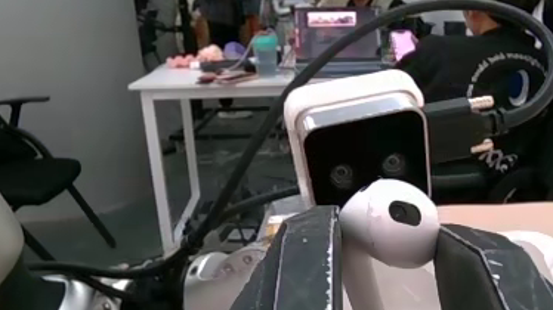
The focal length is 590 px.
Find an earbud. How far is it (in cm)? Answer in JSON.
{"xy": [389, 219], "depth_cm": 10.1}
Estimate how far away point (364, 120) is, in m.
0.19
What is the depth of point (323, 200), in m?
0.20
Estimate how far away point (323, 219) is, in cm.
9.0
